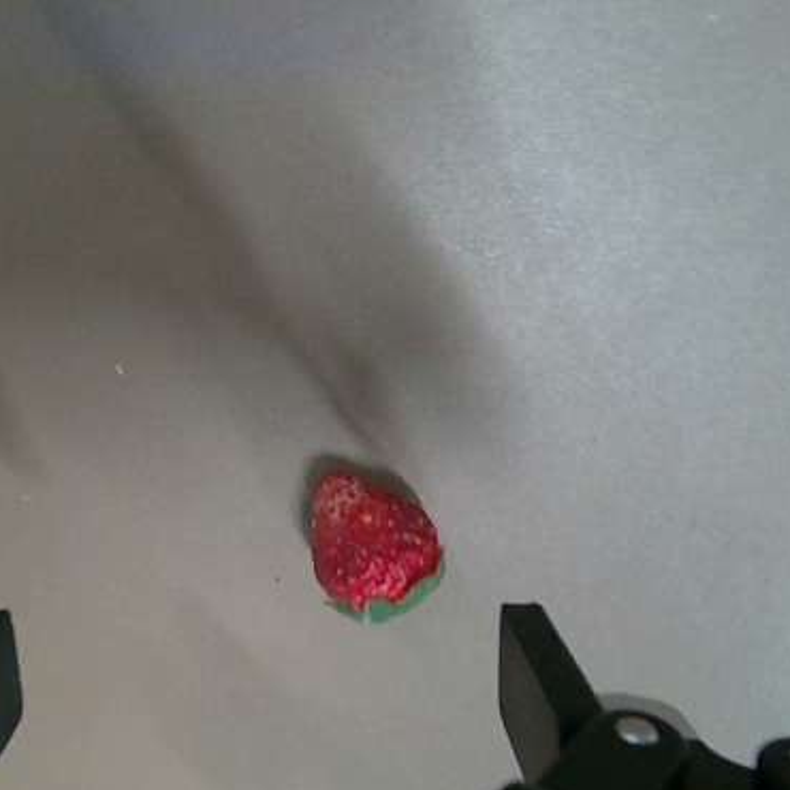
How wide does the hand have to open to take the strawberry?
1.3 inches
